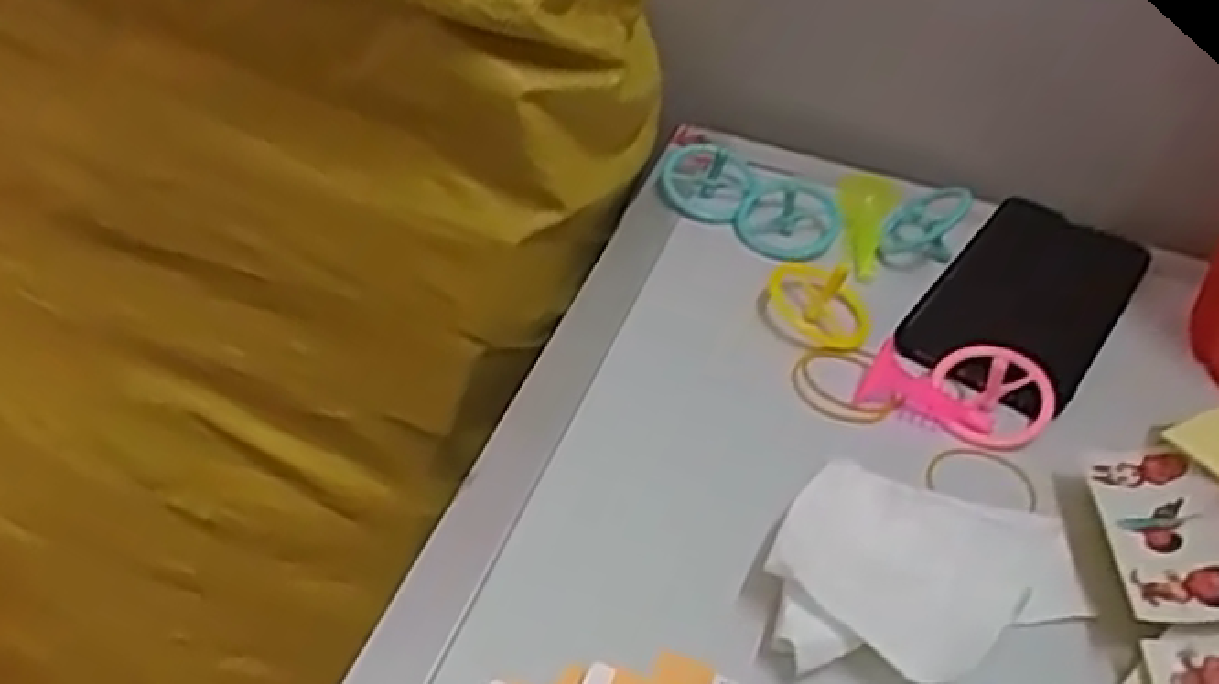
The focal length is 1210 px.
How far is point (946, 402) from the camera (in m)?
0.486
